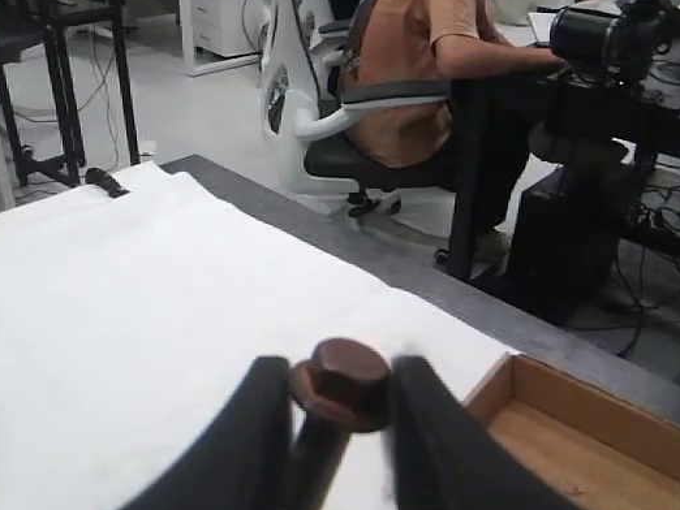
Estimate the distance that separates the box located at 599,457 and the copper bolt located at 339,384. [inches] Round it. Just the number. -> 17
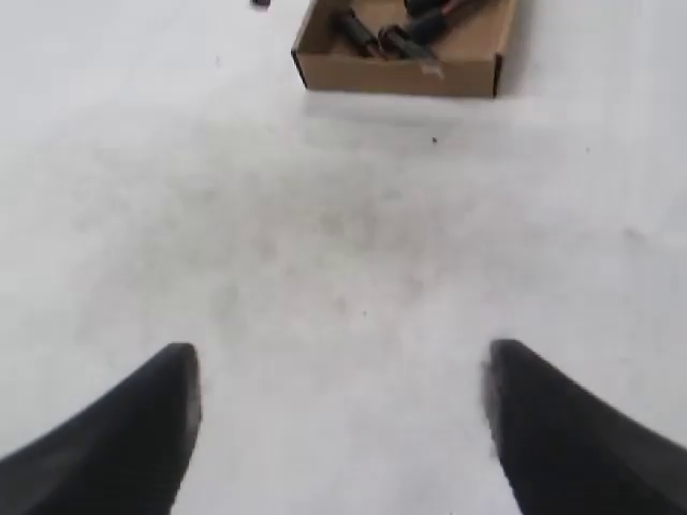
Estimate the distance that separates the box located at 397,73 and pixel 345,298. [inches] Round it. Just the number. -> 7
